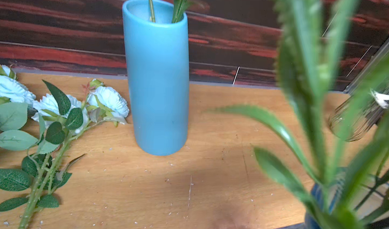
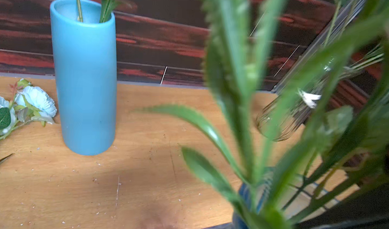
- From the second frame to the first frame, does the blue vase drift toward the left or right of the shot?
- right
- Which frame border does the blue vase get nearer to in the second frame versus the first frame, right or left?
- left
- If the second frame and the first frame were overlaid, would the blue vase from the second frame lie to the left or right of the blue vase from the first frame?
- left
